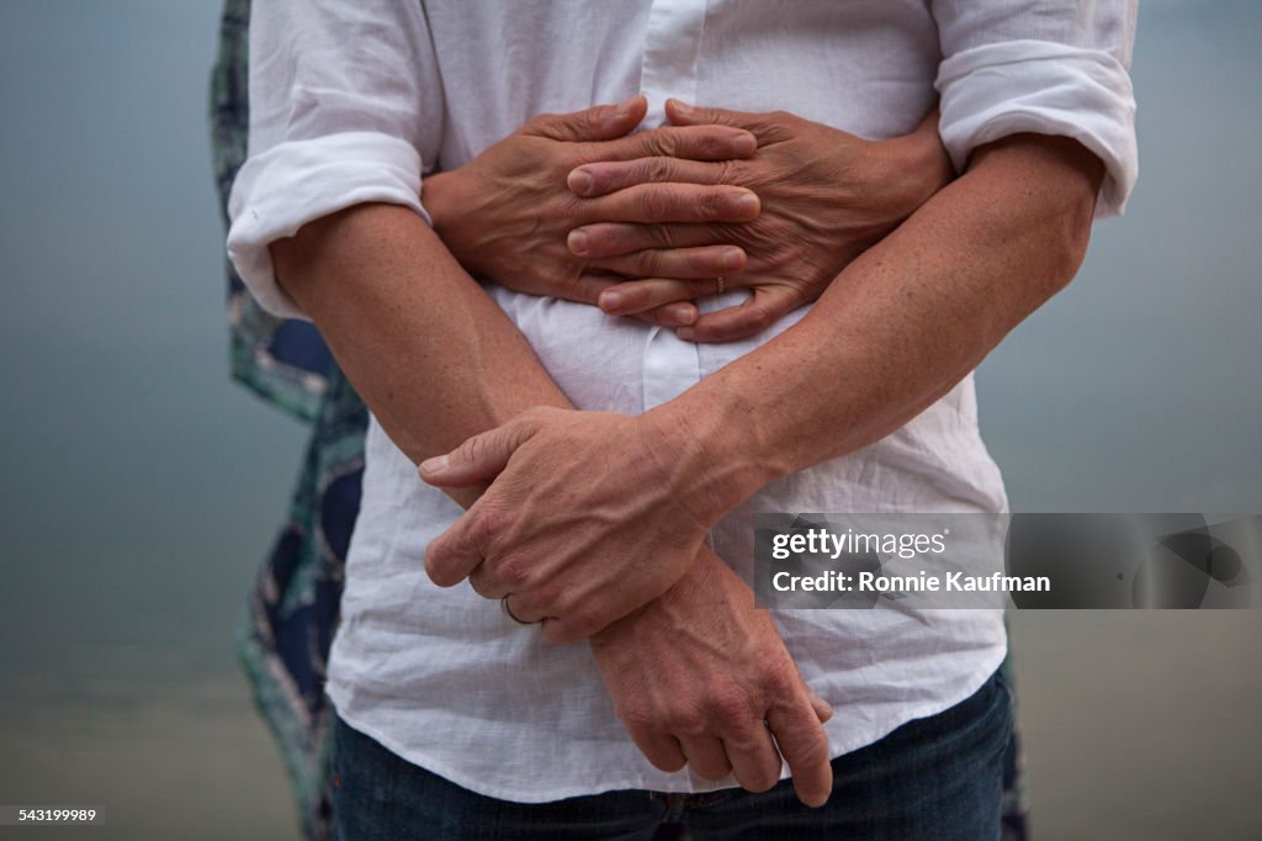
1. What is the direct line distance between the blue jeans at (858, 804) and point (486, 100), in cm? Number only.
47.4
2. Distance of the blue jeans from the lens, in cm? Number only.
96.7
3. the depth at point (645, 385), in cm? Number only.
95.0
4. How far off is point (639, 323) from whoever took this picture, in cm? Number only.
97.8
5. Checking: how far is point (711, 93) from my camera right now, in cm? Number only.
99.5
6. Point (486, 100) — depth, in cm? Number only.
104.7
7. What distance separates point (711, 93) from point (639, 323), in cm? Number only.
14.3
